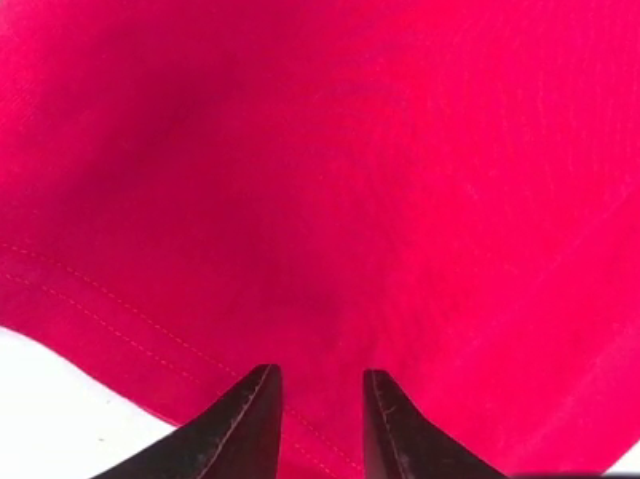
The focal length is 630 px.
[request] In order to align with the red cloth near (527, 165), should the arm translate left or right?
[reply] It's right for the red cloth near (527, 165).
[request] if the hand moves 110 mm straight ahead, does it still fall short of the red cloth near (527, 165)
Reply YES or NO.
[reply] NO
